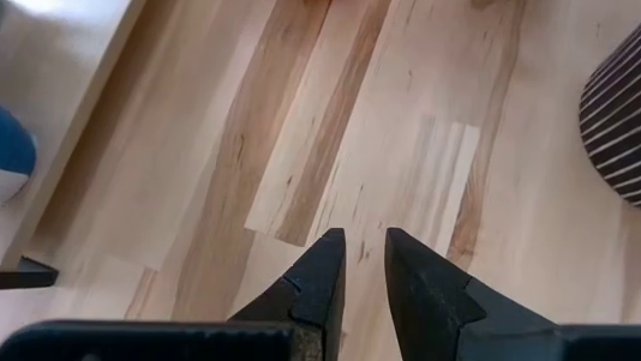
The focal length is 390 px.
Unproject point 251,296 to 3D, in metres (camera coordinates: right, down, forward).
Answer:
(-0.045, 0.075, 0.254)

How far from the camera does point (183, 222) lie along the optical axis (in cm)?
27.3

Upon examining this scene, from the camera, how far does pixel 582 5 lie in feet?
0.89

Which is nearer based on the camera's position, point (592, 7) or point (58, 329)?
point (58, 329)

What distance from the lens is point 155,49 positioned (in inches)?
12.31

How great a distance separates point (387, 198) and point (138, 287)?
0.18 metres

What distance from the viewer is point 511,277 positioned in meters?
0.23

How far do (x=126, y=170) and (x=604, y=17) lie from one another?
362mm

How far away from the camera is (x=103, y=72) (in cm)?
26.8

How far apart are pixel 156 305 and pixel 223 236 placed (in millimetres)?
62

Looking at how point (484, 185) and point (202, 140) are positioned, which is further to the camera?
point (202, 140)

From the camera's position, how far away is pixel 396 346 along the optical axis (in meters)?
0.23

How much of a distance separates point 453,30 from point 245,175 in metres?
0.18

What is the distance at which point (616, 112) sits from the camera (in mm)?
209

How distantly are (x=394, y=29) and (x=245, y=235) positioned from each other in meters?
0.18

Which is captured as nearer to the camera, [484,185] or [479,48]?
[484,185]

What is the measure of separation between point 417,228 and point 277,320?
0.20 m

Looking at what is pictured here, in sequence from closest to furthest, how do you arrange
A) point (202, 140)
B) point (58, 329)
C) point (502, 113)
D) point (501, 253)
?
1. point (58, 329)
2. point (501, 253)
3. point (502, 113)
4. point (202, 140)

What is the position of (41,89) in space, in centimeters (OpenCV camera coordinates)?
(-18.6, -6.1, 26.3)

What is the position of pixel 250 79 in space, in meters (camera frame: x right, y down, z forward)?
(-0.053, -0.076, 0.294)

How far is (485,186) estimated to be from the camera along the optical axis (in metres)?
0.25

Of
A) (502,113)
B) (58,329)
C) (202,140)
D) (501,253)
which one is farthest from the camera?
(202,140)

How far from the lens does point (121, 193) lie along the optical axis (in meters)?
0.29
